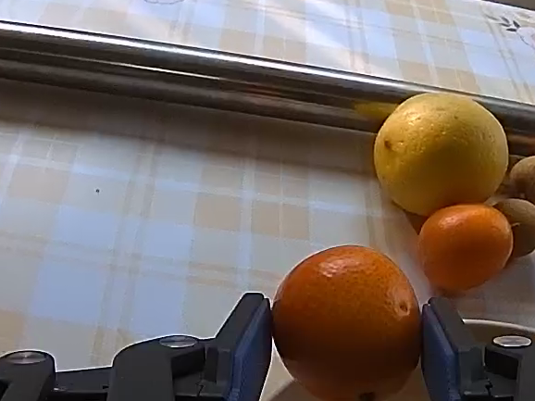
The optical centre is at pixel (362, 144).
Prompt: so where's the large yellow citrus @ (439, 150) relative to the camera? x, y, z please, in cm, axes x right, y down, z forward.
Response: [4.0, 0.1, 28.6]

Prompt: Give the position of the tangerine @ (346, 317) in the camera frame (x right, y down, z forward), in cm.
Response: [0.1, 3.4, 13.8]

